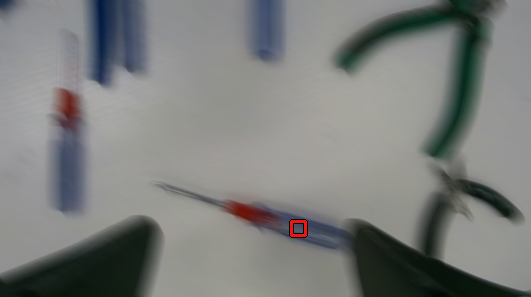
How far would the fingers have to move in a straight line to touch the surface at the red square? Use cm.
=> 14.2
